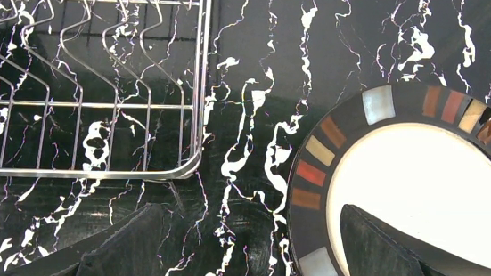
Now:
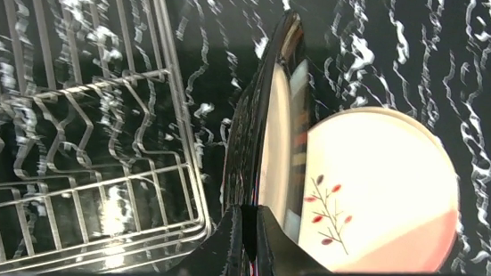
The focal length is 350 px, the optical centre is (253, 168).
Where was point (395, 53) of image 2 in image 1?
[460, 57]
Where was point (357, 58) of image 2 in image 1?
[416, 51]
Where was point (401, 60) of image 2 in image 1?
[466, 65]
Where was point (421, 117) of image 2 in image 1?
hidden
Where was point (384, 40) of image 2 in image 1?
[448, 40]
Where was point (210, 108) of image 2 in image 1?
[236, 62]
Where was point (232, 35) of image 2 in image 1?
out of view
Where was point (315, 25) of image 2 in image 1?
[372, 8]
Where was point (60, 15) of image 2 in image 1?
out of view
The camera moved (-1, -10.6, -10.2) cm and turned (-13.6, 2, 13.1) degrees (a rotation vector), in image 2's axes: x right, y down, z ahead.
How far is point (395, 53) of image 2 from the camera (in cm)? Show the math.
Match in image 1: (460, 57)
Lens distortion: small
With the camera's turn undone = (460, 57) rotated by (13.6, -2, -13.1) degrees = (426, -90)
Parallax in y = -90 − 53 = -143 px
Pixels from centre = -90 − 168 = -258 px
Depth = (focal length × move down − pixels from centre × move ahead) ÷ parallax = (350 × (-10.6) − (-258) × (-10.2)) ÷ (-143) = (-3710 − 2631.6) ÷ (-143) = -6341.6 ÷ (-143) = 44.3 cm
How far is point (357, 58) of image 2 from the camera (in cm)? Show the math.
Match in image 1: (416, 51)
Lens distortion: small
With the camera's turn undone = (416, 51) rotated by (13.6, -2, -13.1) degrees = (377, -87)
Parallax in y = -87 − 58 = -145 px
Pixels from centre = -87 − 168 = -255 px
Depth = (focal length × move down − pixels from centre × move ahead) ÷ parallax = (350 × (-10.6) − (-255) × (-10.2)) ÷ (-145) = (-3710 − 2601) ÷ (-145) = -6311 ÷ (-145) = 43.5 cm
